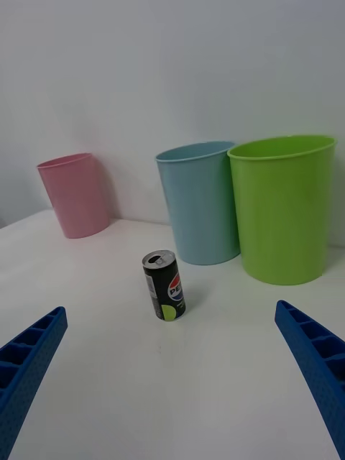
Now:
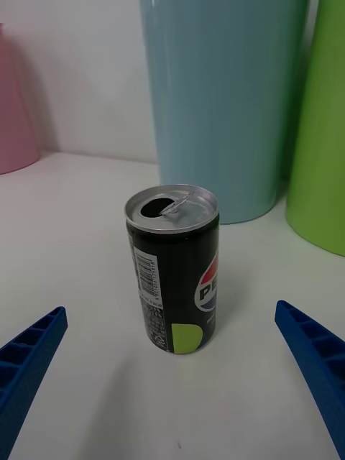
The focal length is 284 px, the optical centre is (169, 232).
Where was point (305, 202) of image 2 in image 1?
[243, 253]
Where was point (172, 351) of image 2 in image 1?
[164, 319]
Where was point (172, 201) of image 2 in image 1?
[160, 256]
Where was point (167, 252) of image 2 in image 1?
[155, 275]
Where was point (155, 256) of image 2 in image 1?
[151, 276]
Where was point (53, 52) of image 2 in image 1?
[119, 165]
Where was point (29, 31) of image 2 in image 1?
[107, 155]
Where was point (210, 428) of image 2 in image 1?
[172, 343]
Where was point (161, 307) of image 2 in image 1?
[156, 297]
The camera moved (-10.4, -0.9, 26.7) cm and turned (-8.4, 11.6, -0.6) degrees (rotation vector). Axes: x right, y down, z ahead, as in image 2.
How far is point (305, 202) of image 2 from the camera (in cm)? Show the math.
Same point in image 1: (243, 253)
Lens distortion: small
Corrected for the turn = (243, 253) rotated by (8.4, -11.6, 0.6) degrees = (184, 212)
Shift in x = 184 - 305 = -121 px
Pixels from centre = 184 - 169 = 15 px
Depth = (focal length * move right - pixels from centre * move ahead) / shift = (284 * (-10.4) - 15 * 26.7) / (-121) = (-2953.6 - 400.5) / (-121) = -3354.1 / (-121) = 27.7 cm
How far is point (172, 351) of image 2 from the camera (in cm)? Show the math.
Same point in image 1: (164, 319)
Lens distortion: small
Corrected for the turn = (164, 319) rotated by (8.4, -11.6, 0.6) degrees = (106, 276)
Shift in y = 276 - 351 = -75 px
Pixels from centre = 276 - 232 = 44 px
Depth = (focal length * move down - pixels from centre * move ahead) / shift = (284 * (-0.9) - 44 * 26.7) / (-75) = (-255.6 - 1174.8) / (-75) = -1430.4 / (-75) = 19.1 cm
